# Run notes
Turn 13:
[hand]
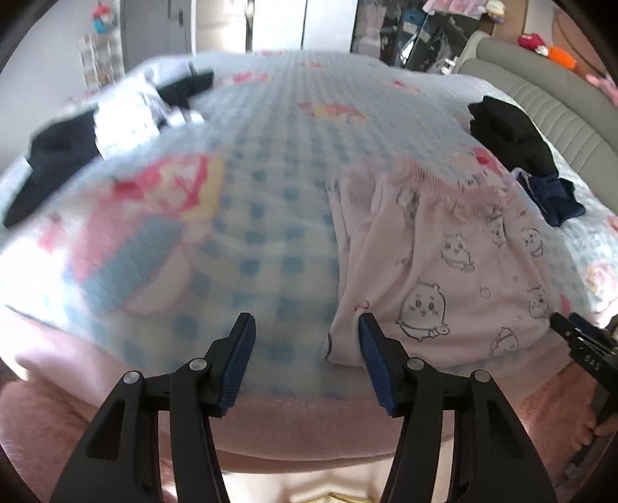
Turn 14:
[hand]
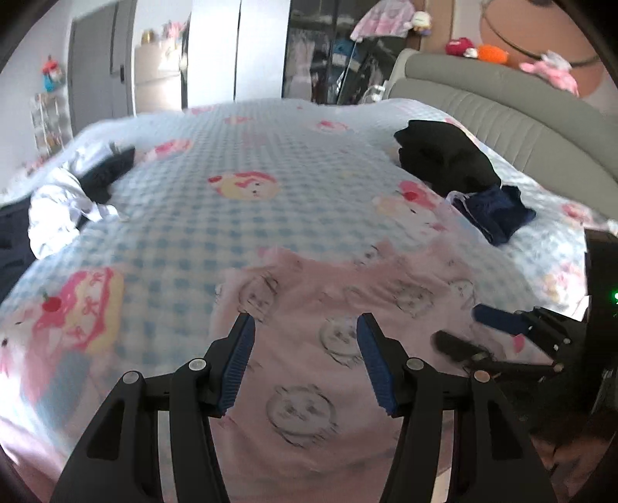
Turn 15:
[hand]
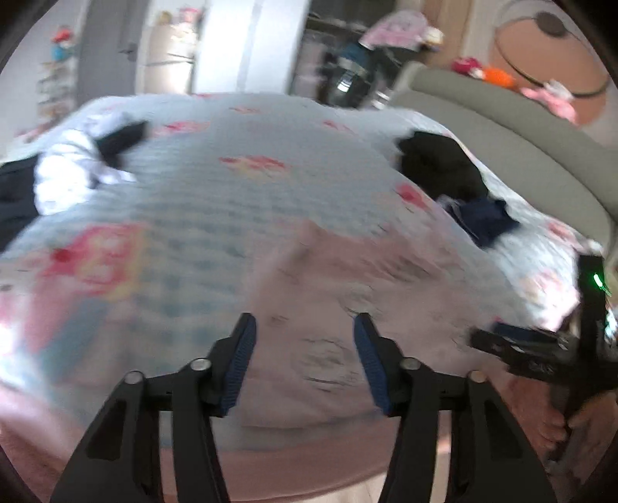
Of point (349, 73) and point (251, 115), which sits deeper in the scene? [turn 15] Point (349, 73) is the more distant one.
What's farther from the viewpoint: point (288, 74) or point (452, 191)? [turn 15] Point (288, 74) is more distant.
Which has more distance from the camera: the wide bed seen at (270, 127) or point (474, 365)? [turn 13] The farther one is the wide bed seen at (270, 127).
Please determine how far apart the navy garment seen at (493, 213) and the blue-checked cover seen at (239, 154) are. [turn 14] About 564 mm.
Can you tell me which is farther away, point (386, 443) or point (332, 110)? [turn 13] point (332, 110)
